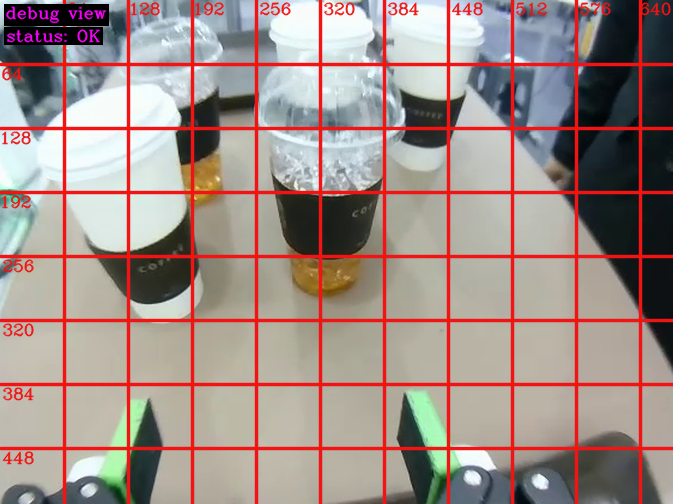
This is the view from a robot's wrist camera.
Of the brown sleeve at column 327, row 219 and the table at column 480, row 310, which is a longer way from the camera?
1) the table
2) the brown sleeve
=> 1)
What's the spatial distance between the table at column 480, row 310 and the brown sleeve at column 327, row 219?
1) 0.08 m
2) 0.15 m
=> 2)
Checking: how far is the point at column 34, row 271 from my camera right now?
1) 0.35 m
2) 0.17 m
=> 1)
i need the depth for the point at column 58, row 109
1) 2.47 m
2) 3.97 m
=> 1)
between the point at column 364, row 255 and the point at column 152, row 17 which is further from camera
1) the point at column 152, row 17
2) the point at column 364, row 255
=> 1)
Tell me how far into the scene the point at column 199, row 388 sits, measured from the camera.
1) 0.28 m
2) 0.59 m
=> 1)
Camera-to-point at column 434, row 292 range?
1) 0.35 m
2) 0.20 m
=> 1)
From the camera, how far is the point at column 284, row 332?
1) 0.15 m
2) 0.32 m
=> 2)
